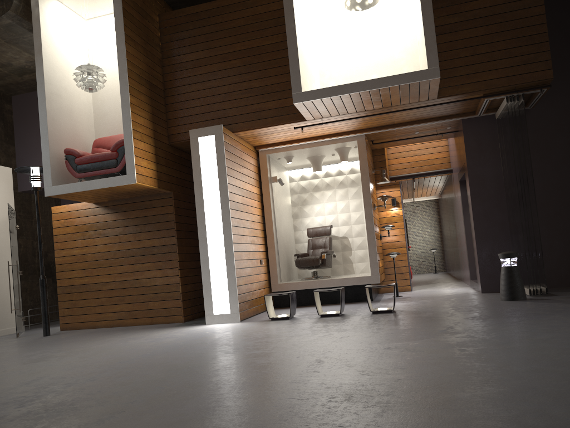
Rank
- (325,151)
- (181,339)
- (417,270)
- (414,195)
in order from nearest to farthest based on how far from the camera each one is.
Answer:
(181,339), (325,151), (414,195), (417,270)

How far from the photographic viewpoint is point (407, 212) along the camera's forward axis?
17979mm

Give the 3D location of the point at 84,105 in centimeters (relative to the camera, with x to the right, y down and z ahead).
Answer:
(-353, -234, 868)

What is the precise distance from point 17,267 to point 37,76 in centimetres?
323

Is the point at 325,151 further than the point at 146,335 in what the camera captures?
Yes

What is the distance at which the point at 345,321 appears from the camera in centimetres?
649

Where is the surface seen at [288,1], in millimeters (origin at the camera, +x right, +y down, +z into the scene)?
(52, -3376, 7023)

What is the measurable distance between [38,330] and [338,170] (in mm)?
6816

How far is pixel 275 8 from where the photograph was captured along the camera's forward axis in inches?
317

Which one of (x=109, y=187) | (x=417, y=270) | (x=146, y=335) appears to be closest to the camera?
(x=146, y=335)

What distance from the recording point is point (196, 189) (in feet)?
25.6

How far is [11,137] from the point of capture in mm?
10783

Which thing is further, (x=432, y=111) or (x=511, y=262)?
(x=432, y=111)

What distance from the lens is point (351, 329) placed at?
18.8 feet

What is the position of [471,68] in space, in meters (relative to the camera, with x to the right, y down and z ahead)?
(2.75, -2.50, 7.27)

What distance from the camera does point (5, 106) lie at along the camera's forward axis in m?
10.7

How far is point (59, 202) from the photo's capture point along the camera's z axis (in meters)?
12.0

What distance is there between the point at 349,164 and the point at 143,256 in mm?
4764

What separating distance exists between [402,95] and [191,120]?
3516 mm

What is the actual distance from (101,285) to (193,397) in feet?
19.9

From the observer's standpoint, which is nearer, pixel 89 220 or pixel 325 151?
pixel 89 220

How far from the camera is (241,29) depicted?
819 cm

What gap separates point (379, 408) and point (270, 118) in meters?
6.12
